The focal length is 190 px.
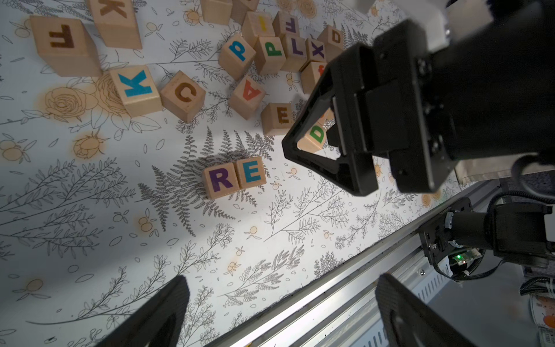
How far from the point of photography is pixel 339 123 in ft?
0.395

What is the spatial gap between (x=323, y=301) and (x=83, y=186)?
11.49 inches

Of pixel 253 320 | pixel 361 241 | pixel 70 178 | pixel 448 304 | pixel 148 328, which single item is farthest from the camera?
pixel 448 304

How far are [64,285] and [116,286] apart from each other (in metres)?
0.035

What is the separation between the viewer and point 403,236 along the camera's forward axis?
0.351m

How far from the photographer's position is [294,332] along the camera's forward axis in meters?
0.239

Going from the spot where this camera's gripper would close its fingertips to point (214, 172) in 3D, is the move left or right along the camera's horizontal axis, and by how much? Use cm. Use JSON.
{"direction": "left", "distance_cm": 6.5}

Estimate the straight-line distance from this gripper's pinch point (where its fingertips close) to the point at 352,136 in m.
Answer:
0.084

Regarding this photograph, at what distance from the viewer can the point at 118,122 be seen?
188 millimetres

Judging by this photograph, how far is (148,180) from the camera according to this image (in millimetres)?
192

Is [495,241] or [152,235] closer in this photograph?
[152,235]

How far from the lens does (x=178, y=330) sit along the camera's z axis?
0.298 feet

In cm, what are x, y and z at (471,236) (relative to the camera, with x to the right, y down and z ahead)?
(35.2, 11.0, 35.8)

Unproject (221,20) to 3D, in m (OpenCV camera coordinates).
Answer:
(-0.073, -0.176, 0.241)

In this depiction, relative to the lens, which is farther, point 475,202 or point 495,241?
point 475,202

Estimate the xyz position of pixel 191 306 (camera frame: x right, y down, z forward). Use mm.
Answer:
(-90, 126, 195)

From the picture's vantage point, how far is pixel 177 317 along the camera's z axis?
3.59 inches

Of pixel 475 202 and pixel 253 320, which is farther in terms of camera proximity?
pixel 475 202

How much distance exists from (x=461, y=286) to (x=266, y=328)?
429 millimetres

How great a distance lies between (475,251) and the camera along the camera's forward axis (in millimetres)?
361

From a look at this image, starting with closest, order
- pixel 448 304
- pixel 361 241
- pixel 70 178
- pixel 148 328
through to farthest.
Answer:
pixel 148 328 < pixel 70 178 < pixel 361 241 < pixel 448 304

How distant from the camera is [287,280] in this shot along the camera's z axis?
0.243 m

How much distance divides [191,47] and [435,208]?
507 mm

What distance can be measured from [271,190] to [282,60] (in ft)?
0.506

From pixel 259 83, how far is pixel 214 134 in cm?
9.2

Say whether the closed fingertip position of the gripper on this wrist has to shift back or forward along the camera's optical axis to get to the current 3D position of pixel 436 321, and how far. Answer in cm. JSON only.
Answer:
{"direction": "back", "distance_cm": 3.1}

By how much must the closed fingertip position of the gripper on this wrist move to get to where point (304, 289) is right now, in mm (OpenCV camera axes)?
(31, 91, 157)
